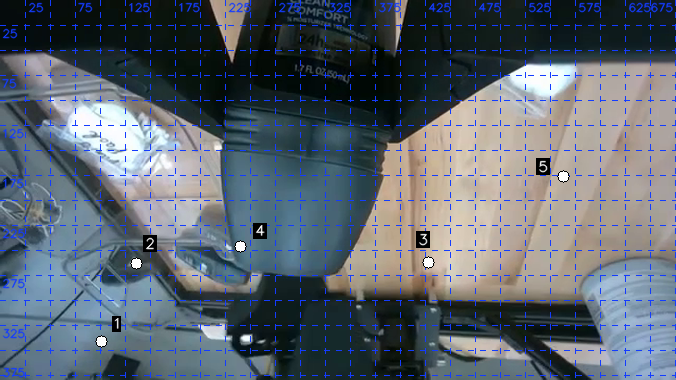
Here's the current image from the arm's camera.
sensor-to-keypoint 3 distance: 454 mm
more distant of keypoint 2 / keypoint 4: keypoint 2
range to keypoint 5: 335 mm
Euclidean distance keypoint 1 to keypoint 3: 4048 mm
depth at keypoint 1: 3331 mm
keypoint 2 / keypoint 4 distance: 502 mm
